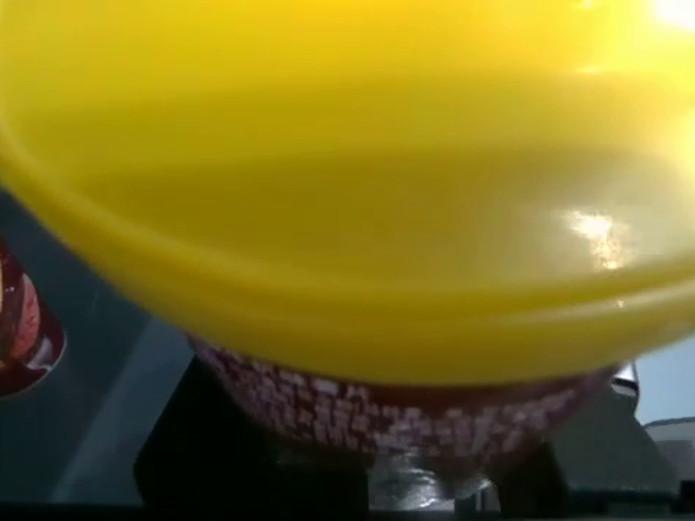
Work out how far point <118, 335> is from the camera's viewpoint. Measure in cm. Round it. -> 32 centimetres
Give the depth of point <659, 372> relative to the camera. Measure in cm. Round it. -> 47 centimetres
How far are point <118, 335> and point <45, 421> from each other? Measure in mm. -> 68 millimetres
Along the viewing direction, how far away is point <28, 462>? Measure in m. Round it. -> 0.26 metres
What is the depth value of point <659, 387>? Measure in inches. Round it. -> 18 inches
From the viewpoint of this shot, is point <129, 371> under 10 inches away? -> nope
